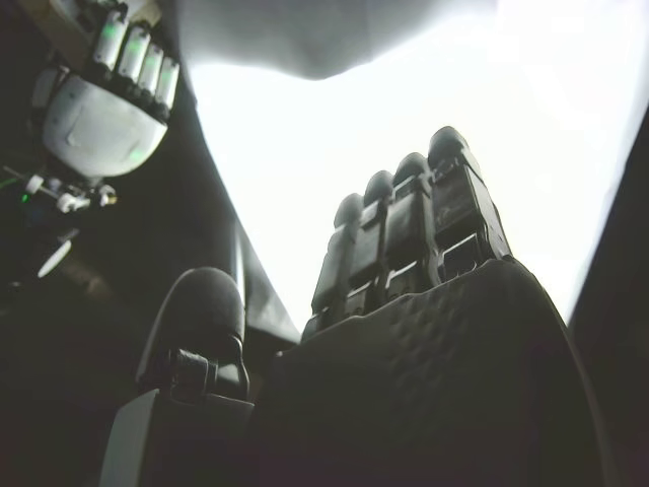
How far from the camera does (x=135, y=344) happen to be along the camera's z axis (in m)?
0.864
